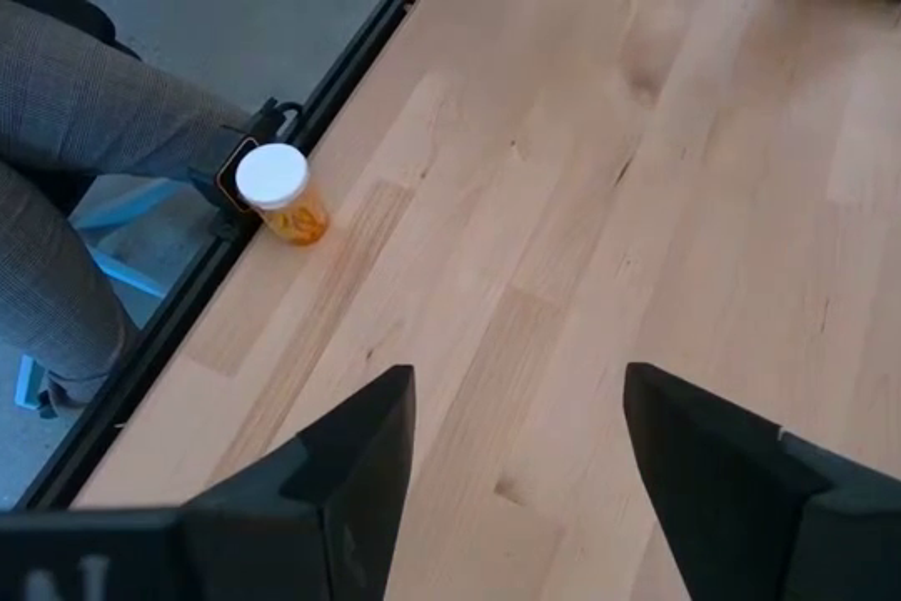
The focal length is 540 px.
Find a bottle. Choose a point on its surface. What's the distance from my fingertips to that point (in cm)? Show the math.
Where the fingertips would meet: at (530, 385), depth ≈ 10.9 cm
Bottle: at (277, 191), depth ≈ 34.0 cm
Forward = object depth - fingertip depth = 34.0 - 10.9 = 23.1 cm
Right of the fingertips ≈ -13.7 cm
Down from the fingertips ≈ -8.3 cm
Straight-line distance = sqrt(forward^2 + right^2 + down^2) = sqrt(23.1^2 + (-13.7)^2 + (-8.3)^2) = 28.1 cm
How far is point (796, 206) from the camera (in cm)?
40.0
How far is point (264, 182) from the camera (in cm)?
34.3
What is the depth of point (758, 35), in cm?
46.7
